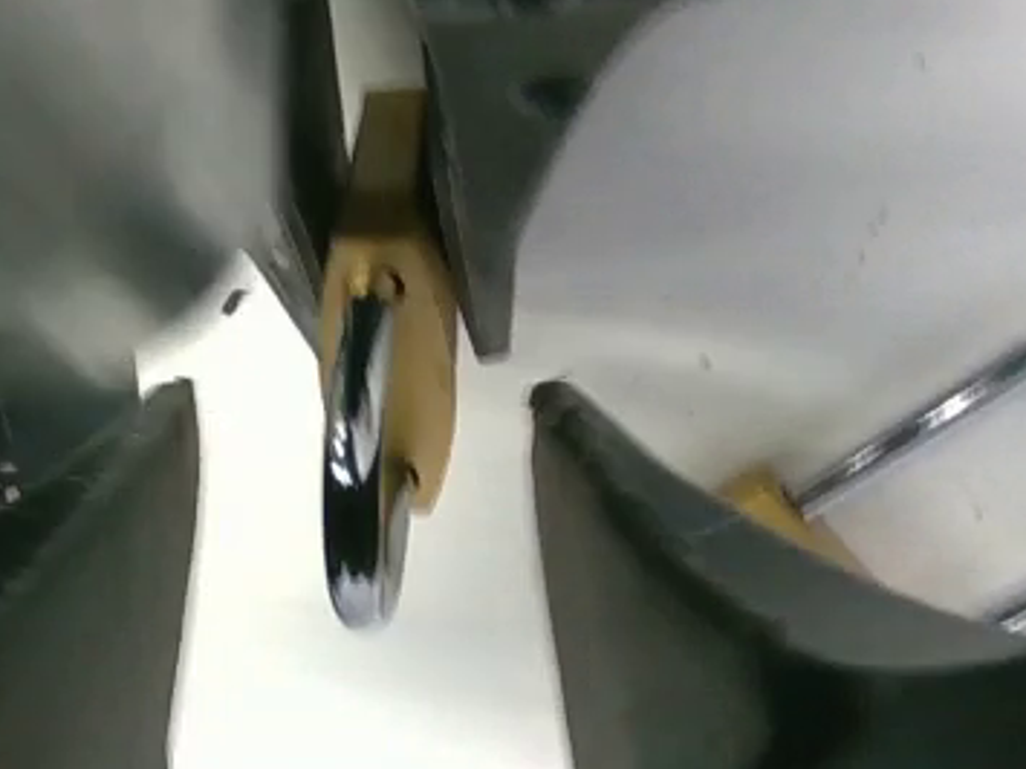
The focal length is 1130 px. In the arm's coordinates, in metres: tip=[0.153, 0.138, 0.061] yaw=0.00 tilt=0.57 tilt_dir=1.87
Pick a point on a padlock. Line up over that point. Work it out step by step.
Padlock: at (391, 307)
Where the gripper would land: (367, 403)
Offset right in the image ≈ 0.005 m
Offset up in the image ≈ 0.017 m
Image right, in the arm's axes = (cos(yaw), sin(yaw)) = (cos(0.00), sin(0.00)) = (1.000, 0.000)
Image up, in the arm's axes = (-sin(yaw), cos(yaw)) = (0.000, 1.000)
Move = offset right × image right + offset up × image up = 0.005 × (1.000, 0.000) + 0.017 × (0.000, 1.000) = (0.005, 0.017) m
New position = tip + move = (0.153, 0.138) + (0.005, 0.017) = (0.158, 0.155) m
Length of the move = √(0.005² + 0.017²) = 0.018 m
Lined up before the move (within 0.02 m)? 0.018 < 0.02, so yes
